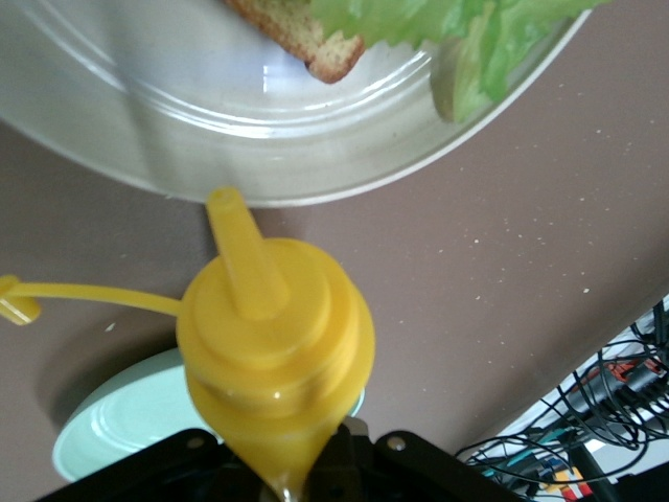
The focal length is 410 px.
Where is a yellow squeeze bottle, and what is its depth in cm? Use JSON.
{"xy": [275, 329], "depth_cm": 10.1}
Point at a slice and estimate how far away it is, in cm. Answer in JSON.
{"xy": [286, 21], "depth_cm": 11.3}
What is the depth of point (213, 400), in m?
0.097
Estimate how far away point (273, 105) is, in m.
0.147
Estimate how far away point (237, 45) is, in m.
0.131
